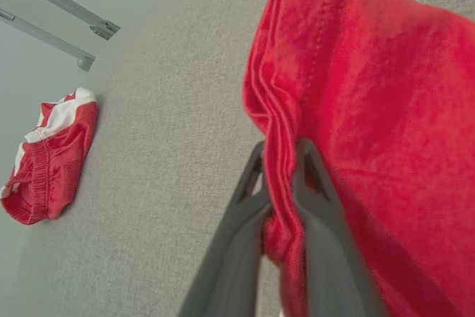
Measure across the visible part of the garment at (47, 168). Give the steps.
Real size ≈ 18.3 cm
Edges: (24, 224), (82, 88)
Apparent size = √((82 − 24)² + (224 − 88)²) = 148 px
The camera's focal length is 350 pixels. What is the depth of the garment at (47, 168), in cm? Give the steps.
Depth = focal length × real size / apparent size = 350 × 18.3 / 148 = 43.3 cm
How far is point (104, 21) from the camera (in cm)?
108.4
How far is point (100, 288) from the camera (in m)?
0.31
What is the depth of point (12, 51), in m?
0.91
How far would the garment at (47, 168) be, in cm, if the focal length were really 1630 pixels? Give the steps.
Depth = focal length × real size / apparent size = 1630 × 18.3 / 148 = 201.5 cm
